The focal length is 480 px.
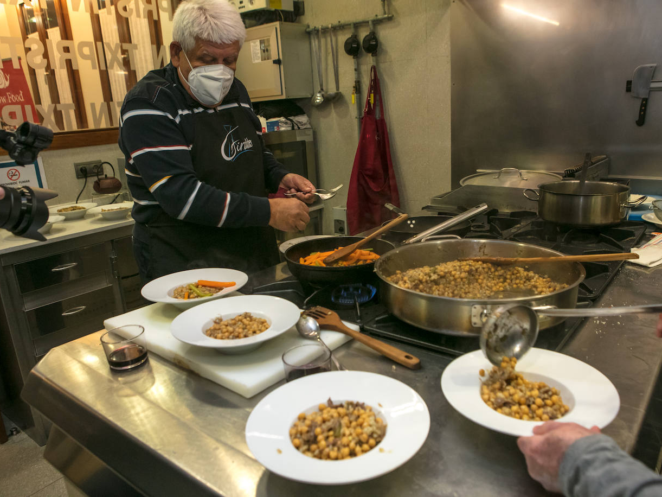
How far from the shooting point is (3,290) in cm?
233

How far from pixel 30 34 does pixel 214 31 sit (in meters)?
1.95

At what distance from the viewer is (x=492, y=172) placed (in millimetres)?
2795

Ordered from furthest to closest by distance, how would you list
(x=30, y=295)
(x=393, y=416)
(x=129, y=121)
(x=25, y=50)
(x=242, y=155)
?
(x=25, y=50)
(x=30, y=295)
(x=242, y=155)
(x=129, y=121)
(x=393, y=416)

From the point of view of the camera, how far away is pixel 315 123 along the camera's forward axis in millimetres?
4163

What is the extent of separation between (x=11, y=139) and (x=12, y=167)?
230cm

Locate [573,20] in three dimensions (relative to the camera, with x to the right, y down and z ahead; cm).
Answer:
(138, -129, 268)

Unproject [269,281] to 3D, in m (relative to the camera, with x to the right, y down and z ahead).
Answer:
(-0.21, 0.11, 1.64)

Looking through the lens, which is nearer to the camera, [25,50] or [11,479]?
[11,479]

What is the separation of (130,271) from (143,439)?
7.24 feet

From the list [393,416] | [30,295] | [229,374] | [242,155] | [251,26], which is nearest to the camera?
[393,416]

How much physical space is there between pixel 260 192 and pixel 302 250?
2.06ft

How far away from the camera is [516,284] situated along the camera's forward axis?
1288 millimetres

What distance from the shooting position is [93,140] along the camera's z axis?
3.28 metres

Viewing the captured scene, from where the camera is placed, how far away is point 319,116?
4111mm

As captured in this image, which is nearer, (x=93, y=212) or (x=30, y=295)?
(x=30, y=295)

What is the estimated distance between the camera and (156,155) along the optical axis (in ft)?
5.55

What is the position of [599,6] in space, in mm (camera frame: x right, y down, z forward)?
(1472, -1325, 2581)

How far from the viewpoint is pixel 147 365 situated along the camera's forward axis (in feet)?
3.75

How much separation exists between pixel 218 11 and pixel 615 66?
2165 millimetres

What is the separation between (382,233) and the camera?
5.32 feet

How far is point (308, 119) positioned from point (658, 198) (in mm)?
2727

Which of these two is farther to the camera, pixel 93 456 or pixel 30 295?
pixel 30 295
